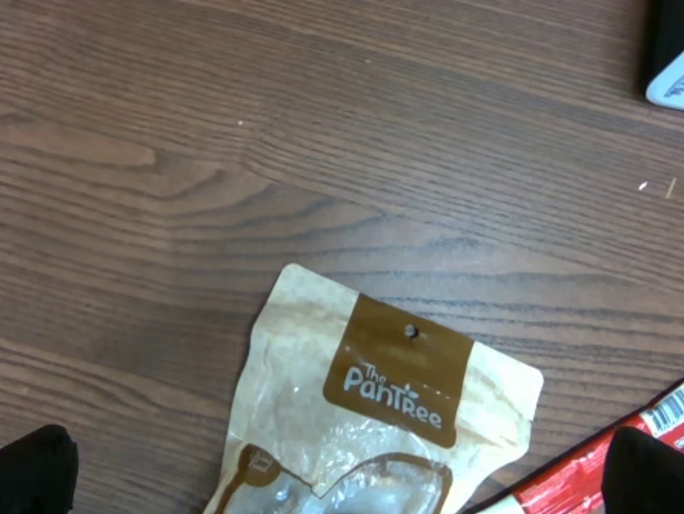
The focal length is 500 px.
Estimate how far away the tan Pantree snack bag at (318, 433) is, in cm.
26.4
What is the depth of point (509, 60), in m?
0.29
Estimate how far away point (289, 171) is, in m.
0.28
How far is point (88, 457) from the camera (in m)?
0.27
